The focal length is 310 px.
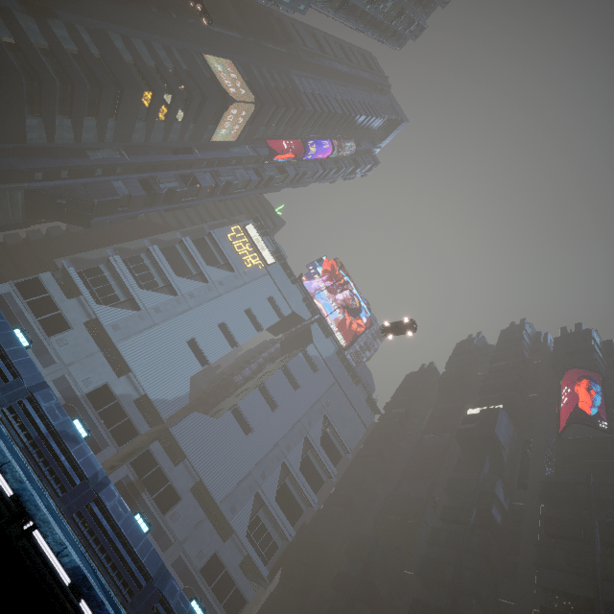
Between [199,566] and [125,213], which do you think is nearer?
[199,566]

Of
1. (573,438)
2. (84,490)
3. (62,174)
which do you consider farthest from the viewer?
(573,438)

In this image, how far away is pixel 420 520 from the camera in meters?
45.6

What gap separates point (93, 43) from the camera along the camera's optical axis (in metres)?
36.1

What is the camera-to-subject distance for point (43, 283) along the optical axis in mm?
38531

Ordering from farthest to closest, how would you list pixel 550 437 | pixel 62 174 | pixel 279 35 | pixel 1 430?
pixel 279 35 → pixel 550 437 → pixel 62 174 → pixel 1 430

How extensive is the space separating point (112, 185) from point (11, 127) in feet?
38.2

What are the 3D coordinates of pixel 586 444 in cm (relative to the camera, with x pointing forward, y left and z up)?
(4112, -3746, -1844)

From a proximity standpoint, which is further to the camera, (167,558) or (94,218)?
(94,218)

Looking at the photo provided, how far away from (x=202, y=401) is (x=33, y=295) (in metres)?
43.0

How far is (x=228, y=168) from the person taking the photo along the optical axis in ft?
191

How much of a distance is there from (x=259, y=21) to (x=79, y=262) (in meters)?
52.8

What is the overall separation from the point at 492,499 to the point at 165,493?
4156 centimetres

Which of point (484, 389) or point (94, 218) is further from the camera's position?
point (484, 389)

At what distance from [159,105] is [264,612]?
74691mm

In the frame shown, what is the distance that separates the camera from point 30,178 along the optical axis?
36594 millimetres

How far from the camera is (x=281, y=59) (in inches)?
2327

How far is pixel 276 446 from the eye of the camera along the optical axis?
4956 cm

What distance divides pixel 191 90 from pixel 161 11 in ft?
32.5

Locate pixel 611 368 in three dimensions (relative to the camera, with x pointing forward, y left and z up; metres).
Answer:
(51.69, -51.28, -10.42)

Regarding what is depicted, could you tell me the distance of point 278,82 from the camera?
58625mm

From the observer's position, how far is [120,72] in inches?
1446

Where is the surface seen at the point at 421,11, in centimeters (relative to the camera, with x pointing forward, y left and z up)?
(5503, -2055, 5305)
